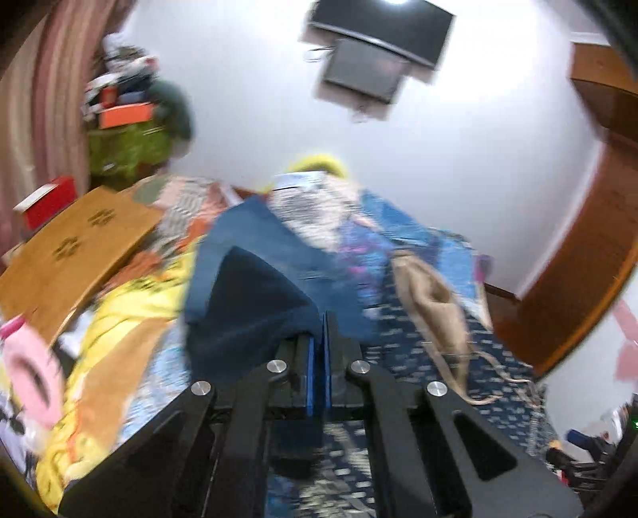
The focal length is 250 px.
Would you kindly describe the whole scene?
A black gripper reaches towards a large, messy pile of clothes and fabrics in a room, with a piece of dark blue cloth at its jaws. Dark screen-like panels are mounted on the pale wall behind, and there is a striped curtain on the left. Brown woodwork can be seen on the right.
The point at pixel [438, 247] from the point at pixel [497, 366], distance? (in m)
Approx. 0.463 m
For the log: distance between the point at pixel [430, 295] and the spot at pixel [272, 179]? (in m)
Approx. 1.257 m
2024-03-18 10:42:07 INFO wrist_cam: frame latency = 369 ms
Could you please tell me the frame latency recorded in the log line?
369 ms
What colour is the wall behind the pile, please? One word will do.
White
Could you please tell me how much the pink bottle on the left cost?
Sorry, the photo can't show its price.
